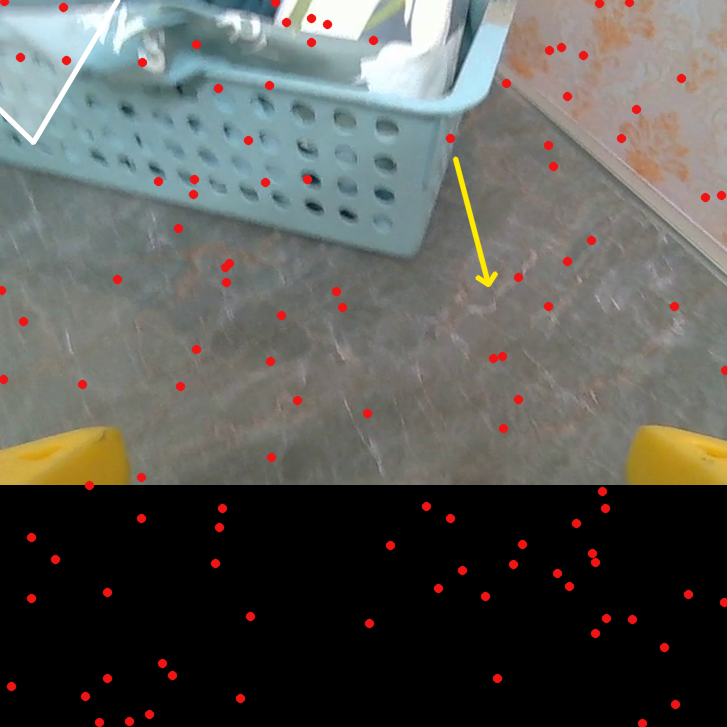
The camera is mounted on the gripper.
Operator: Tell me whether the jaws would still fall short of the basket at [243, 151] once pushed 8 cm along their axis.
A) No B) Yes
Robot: B) Yes
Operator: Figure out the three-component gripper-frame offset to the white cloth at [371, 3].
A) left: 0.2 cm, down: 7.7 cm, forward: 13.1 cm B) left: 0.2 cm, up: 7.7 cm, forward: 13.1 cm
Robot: B) left: 0.2 cm, up: 7.7 cm, forward: 13.1 cm
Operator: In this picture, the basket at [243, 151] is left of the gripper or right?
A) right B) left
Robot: B) left
